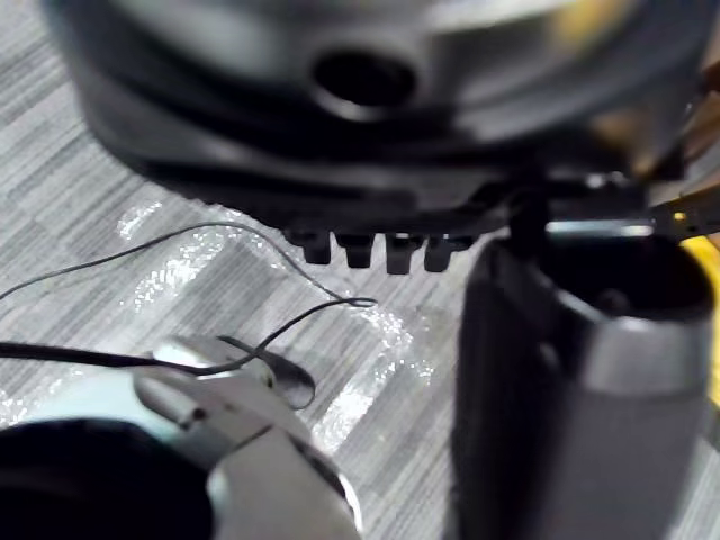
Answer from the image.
**Please report the distance between the lens and the spot at pixel (147, 377).**
16.8 centimetres

**Please report the distance between the lens and the spot at pixel (96, 389).**
16.2 centimetres

**Please report the distance between the lens and the spot at pixel (38, 84).**
58.7 centimetres

**Please report the distance between the lens and the spot at pixel (460, 108).**
3.9 centimetres

**Please report the distance between the lens and the spot at pixel (331, 277).**
60.7 centimetres

**Please report the distance between the lens and the spot at pixel (107, 178).**
59.1 centimetres

